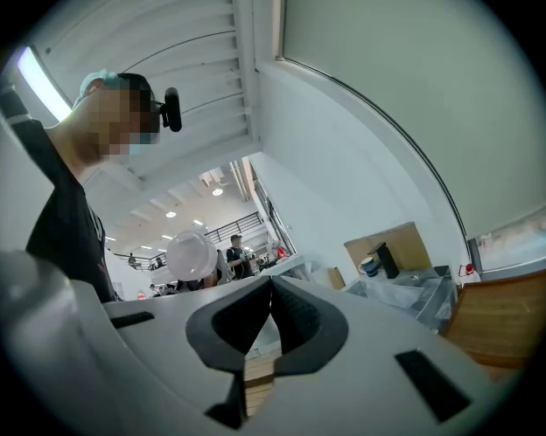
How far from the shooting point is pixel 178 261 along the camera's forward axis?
0.189 meters

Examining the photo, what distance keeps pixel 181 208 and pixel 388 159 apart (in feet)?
23.143

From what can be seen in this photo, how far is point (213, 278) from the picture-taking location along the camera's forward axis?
0.745ft

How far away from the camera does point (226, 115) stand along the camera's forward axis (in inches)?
56.72

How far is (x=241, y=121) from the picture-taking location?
1623 millimetres

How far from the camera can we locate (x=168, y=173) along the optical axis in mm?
1691

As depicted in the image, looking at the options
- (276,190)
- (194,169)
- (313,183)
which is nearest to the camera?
(313,183)

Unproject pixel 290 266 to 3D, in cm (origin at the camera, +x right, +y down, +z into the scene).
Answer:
(22.2, 60.3, 159.2)

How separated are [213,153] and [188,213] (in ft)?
16.565

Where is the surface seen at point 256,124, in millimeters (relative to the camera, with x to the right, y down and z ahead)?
(-228, -1298, 1587)

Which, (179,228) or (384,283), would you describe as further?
(179,228)

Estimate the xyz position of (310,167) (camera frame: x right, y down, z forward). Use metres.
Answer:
(0.311, -0.423, 1.034)

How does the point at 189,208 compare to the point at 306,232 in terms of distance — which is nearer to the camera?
the point at 306,232

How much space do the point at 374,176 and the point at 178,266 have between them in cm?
76.9

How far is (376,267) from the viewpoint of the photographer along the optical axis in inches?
18.48

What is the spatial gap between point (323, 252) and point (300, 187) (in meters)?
0.789

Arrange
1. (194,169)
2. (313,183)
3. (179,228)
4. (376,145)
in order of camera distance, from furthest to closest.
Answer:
(179,228) → (194,169) → (313,183) → (376,145)

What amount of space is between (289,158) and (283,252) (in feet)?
13.259

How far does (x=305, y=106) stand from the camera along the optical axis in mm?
710

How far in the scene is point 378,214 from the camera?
1.897 feet

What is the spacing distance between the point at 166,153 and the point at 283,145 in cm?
167.8

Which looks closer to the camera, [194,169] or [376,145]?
[376,145]

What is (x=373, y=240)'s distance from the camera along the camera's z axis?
65.1cm
